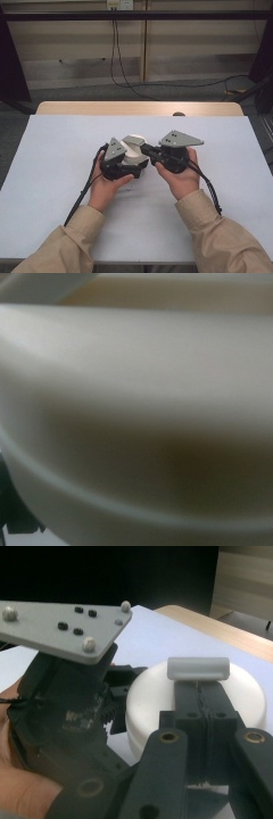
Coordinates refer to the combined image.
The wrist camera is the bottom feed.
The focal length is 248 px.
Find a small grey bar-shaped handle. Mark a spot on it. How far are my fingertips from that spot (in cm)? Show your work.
Where the fingertips would meet: pixel (193, 696), depth ~ 11.2 cm
Small grey bar-shaped handle: pixel (198, 668), depth ~ 11.0 cm
Forward = object depth - fingertip depth = 11.0 - 11.2 = -0.2 cm
Right of the fingertips ~ 0.2 cm
Down from the fingertips ~ -1.3 cm
Total distance = sqrt(forward**2 + right**2 + down**2) = sqrt((-0.2)**2 + 0.2**2 + (-1.3)**2) = 1.3 cm
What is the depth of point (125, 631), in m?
0.453
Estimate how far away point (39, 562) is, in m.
0.617
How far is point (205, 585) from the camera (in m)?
1.235
